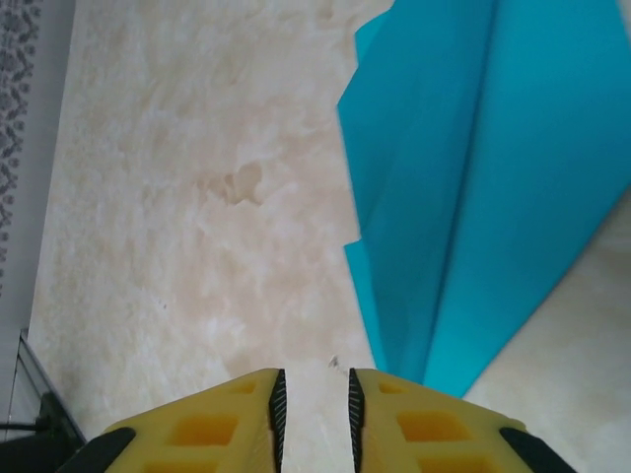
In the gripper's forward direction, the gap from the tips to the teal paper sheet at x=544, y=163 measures 6 centimeters.
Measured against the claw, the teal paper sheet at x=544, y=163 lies right.
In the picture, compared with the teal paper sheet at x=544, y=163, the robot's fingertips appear lower.
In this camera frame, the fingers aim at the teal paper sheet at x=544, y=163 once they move up.
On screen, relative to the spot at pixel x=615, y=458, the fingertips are higher.
